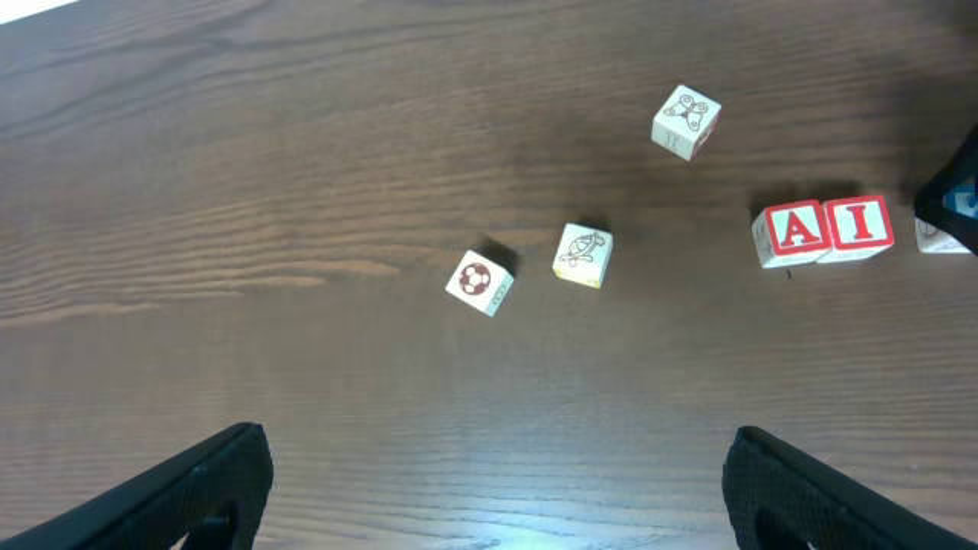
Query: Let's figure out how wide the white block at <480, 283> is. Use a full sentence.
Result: Width-wise, the white block at <480, 283> comes in at 36mm.
